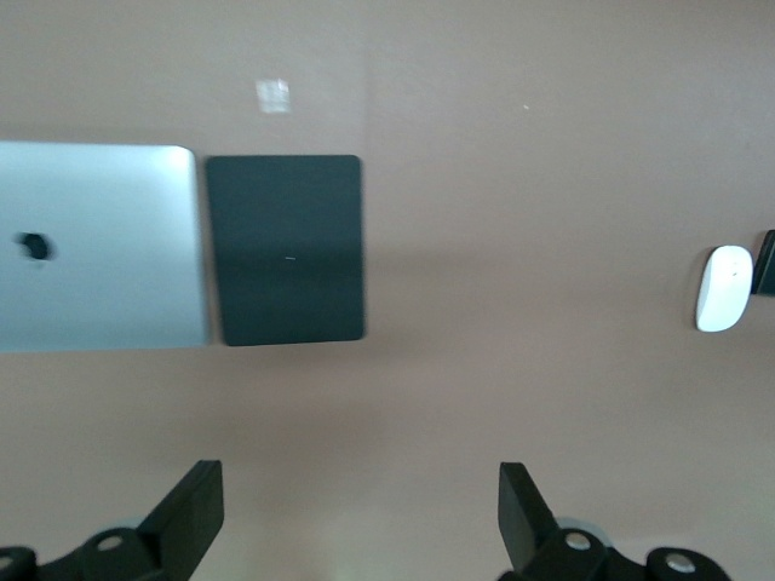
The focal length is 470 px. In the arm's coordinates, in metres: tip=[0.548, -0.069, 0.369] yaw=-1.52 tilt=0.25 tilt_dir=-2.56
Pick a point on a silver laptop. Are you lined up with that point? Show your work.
Silver laptop: at (101, 241)
Going straight down, the gripper lands at: (338, 254)
Error right in the picture ≈ -0.240 m
Error up in the picture ≈ 0.025 m
Picture right, in the arm's axes = (cos(yaw), sin(yaw)) = (cos(-1.52), sin(-1.52)) = (0.051, -0.999)
Picture up, in the arm's axes = (-sin(yaw), cos(yaw)) = (0.999, 0.051)
Move = error right × picture right + error up × picture up = -0.240 × (0.051, -0.999) + 0.025 × (0.999, 0.051) = (0.013, 0.241) m
New position = tip + move = (0.548, -0.069) + (0.013, 0.241) = (0.561, 0.172) m
Distance to move = √(0.013² + 0.241²) = 0.241 m
Lined up (within 0.02 m)? 0.241 ≥ 0.02, so no
